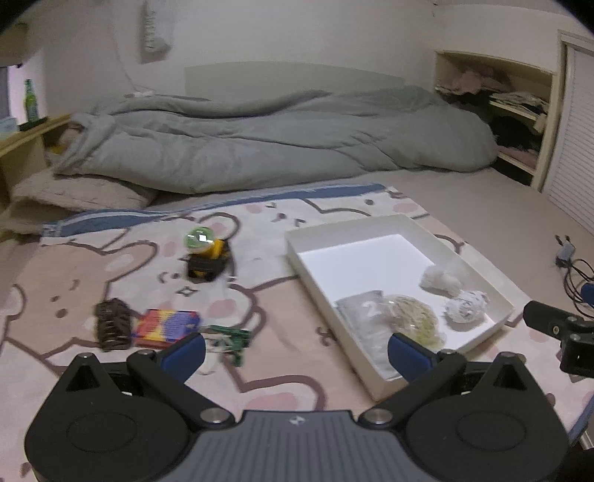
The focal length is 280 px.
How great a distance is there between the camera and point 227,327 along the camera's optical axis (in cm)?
37.5

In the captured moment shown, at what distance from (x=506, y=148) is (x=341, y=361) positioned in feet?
4.846

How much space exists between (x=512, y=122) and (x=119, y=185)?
6.238 feet

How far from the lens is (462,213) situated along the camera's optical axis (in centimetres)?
70.6

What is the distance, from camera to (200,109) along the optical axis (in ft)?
2.800

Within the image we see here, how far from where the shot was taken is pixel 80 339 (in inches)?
12.70

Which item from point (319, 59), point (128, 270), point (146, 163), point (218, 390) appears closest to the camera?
point (218, 390)

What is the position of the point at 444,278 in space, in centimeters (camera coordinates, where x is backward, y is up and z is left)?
(-41.6, -1.3, -24.6)

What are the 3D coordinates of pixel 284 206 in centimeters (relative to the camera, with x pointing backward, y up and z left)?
(-63.4, 14.9, 2.7)

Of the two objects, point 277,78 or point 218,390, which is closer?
point 218,390

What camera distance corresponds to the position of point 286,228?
0.581 metres

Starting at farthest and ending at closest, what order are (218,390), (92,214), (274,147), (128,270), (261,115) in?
(261,115)
(274,147)
(92,214)
(128,270)
(218,390)

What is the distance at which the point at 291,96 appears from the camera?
1.019m

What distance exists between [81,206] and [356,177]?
824 millimetres

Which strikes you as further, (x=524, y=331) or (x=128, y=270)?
(x=128, y=270)

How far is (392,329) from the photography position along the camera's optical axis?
342mm

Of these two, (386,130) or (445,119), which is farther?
(445,119)

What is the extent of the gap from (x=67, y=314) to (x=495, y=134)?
1882mm

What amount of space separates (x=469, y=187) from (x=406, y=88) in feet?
2.106

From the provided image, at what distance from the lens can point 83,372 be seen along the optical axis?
0.071 metres

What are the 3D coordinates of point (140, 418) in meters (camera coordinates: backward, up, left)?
(-0.053, -0.036, 0.038)

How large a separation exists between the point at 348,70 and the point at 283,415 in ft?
5.037

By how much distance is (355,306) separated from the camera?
1.259 feet
